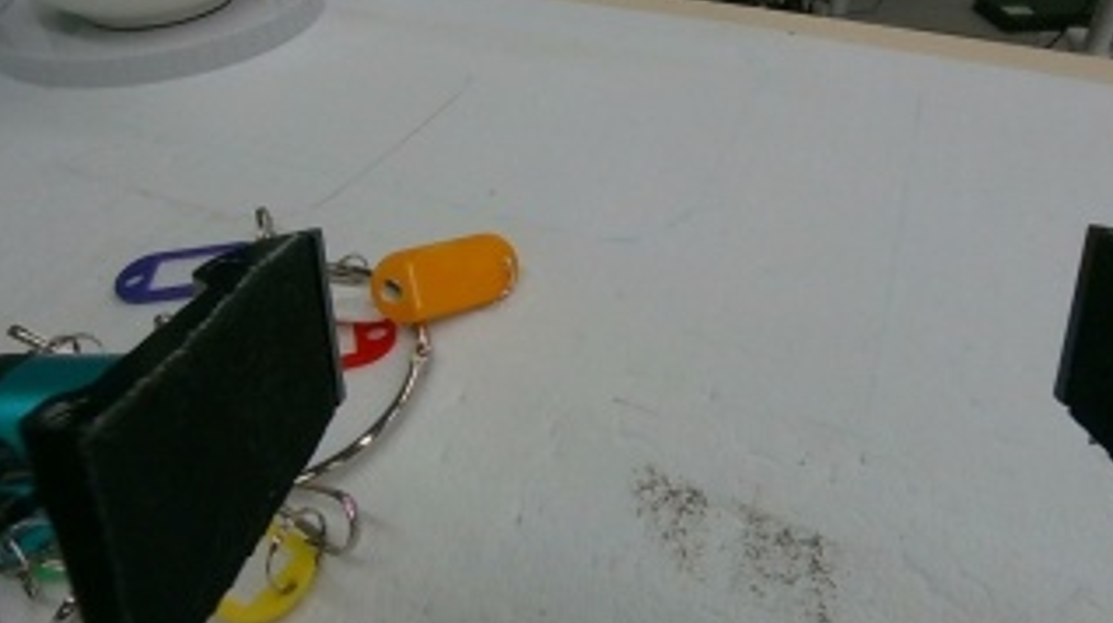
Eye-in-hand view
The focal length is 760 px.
- What would a ruler say the orange tag seen at 442,278 is, lengthwise? Answer in centimetres. Roughly is fine. Spell it out.
- five centimetres
- Find the depth of the orange tag seen at 442,278. Answer in centimetres. Roughly is fine. Spell it out.
- twenty-three centimetres
- Tell me the width of the orange tag seen at 442,278 in the real world. Answer in centimetres. Roughly is fine. Spell it out.
- two centimetres
